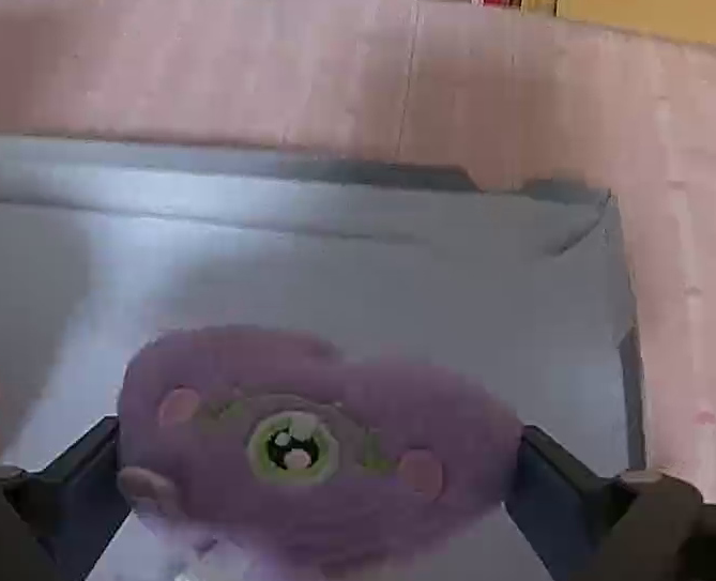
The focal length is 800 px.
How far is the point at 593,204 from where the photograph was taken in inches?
9.79

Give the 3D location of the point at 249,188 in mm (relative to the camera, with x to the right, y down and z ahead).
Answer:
(-35, -33, 260)

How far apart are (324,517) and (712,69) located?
0.996ft

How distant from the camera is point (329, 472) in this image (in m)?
0.121

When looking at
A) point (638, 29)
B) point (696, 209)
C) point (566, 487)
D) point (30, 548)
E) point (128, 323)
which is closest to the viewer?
point (30, 548)

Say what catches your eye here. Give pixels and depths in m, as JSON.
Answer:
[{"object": "purple plush heart", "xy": [317, 449], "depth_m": 0.122}]

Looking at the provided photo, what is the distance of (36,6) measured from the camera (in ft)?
1.190

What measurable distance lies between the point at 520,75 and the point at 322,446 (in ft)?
0.808

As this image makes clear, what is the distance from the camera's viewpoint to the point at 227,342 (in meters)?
0.132

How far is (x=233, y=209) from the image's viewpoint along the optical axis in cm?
26.6

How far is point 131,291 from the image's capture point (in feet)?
0.838

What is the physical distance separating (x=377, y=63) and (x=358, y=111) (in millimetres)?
32

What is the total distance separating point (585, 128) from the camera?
0.308 m

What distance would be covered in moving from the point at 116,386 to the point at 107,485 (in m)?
0.124

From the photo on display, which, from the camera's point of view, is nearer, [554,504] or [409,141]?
[554,504]

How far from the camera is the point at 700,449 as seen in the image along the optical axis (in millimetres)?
229

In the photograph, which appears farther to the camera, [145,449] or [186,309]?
[186,309]

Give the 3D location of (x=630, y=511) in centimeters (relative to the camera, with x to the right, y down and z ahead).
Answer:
(3.2, 2.6, 8.9)
